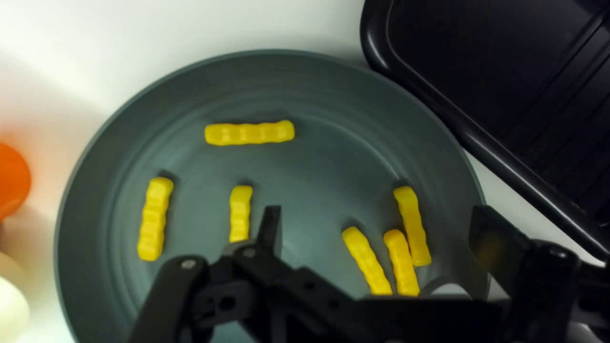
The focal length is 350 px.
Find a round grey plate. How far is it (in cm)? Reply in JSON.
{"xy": [371, 146], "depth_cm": 21.5}
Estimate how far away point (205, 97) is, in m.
0.198
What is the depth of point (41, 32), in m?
0.206
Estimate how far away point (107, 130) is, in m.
0.182
